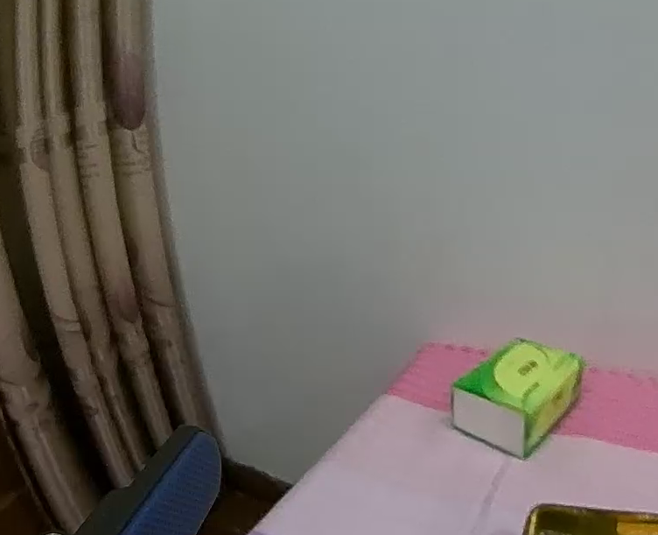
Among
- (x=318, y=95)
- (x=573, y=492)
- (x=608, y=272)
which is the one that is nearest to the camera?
(x=573, y=492)

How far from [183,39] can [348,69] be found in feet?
1.151

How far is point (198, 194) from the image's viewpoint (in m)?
0.953

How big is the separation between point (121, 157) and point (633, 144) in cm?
82.6

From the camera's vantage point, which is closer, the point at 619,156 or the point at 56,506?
the point at 619,156

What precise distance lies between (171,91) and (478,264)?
0.621 meters

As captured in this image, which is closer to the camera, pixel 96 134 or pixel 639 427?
pixel 639 427

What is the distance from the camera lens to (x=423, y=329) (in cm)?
77.8

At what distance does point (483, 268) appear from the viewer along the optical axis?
0.691 meters

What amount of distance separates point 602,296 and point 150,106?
32.97 inches

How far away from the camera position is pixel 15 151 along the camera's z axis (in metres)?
0.745

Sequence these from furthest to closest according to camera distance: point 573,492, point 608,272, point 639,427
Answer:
point 608,272
point 639,427
point 573,492

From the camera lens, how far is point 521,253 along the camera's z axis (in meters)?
0.653

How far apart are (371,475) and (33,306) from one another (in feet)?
2.136

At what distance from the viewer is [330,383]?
923 millimetres

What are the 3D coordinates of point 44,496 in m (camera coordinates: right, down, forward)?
(-0.558, 0.413, 0.844)

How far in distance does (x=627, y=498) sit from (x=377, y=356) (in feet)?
1.542

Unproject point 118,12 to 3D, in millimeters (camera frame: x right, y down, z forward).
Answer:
(-397, -443, 835)

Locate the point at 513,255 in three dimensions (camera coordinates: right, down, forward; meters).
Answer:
(0.235, -0.016, 0.661)

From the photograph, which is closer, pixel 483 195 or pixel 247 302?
pixel 483 195

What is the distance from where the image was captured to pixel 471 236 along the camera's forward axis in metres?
0.686

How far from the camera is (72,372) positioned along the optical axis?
86.0 cm

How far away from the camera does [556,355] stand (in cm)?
58.6
